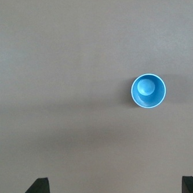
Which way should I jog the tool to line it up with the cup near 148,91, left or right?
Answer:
right
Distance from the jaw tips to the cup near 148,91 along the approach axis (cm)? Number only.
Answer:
43.3
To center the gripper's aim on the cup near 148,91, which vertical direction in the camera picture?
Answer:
up
